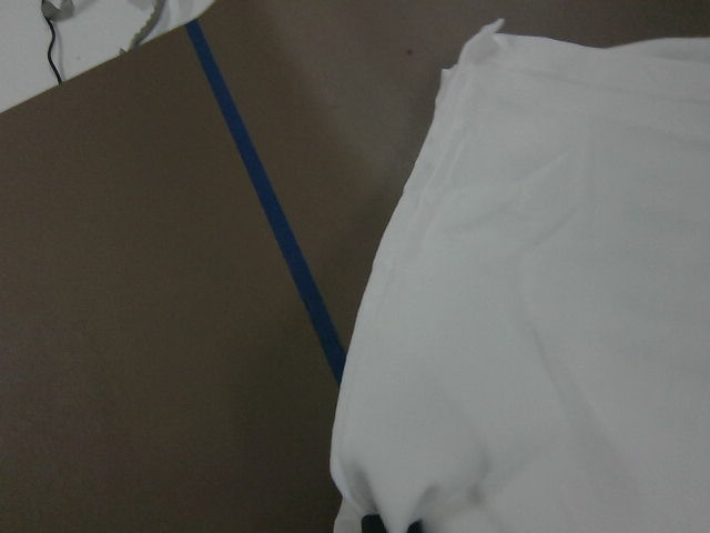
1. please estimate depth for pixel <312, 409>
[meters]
0.251 m
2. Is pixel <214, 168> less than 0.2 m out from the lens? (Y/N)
N
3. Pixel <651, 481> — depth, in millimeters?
201 mm
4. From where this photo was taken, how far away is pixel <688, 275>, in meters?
0.235 m
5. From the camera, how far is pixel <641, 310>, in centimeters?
23.3 cm
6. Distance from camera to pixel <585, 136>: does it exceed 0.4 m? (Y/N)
N
